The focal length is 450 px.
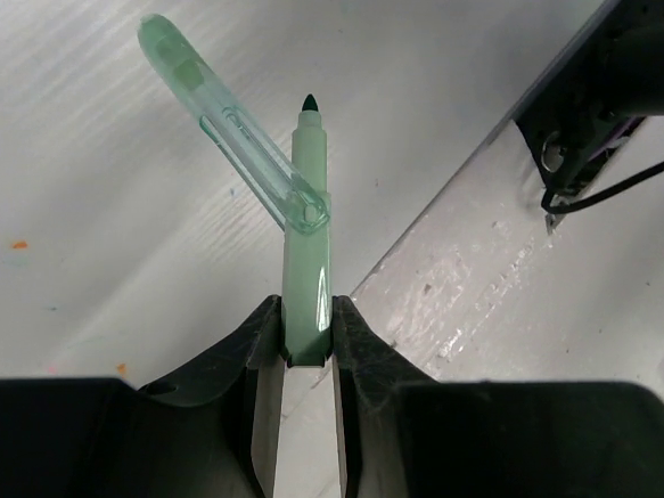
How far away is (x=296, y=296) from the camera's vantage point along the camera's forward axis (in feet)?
0.38

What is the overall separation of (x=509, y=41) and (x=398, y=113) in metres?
0.10

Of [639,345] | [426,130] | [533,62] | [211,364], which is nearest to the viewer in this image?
[211,364]

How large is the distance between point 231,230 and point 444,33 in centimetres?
16.9

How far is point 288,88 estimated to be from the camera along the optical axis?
219mm

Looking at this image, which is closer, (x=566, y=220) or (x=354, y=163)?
(x=354, y=163)

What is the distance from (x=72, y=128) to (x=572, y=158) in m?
0.33

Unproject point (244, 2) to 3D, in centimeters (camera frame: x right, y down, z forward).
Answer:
(-3.9, -11.0, 19.9)

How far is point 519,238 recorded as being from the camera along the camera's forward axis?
340 mm

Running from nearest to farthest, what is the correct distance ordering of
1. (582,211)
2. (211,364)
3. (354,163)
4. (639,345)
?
1. (211,364)
2. (354,163)
3. (582,211)
4. (639,345)

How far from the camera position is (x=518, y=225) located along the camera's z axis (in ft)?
1.10

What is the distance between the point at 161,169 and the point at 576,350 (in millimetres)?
407

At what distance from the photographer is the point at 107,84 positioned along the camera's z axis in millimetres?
179

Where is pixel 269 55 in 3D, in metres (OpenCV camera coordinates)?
(-0.030, -0.091, 0.210)

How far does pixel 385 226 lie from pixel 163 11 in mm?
158

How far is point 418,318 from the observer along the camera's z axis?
0.30 m

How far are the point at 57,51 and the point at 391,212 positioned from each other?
0.18m

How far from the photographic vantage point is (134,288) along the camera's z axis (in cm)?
20.2

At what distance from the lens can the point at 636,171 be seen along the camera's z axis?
1.325 ft

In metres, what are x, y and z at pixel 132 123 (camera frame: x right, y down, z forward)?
(-0.084, -0.053, 0.186)

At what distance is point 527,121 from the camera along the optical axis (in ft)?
1.02

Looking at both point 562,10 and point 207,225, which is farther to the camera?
point 562,10
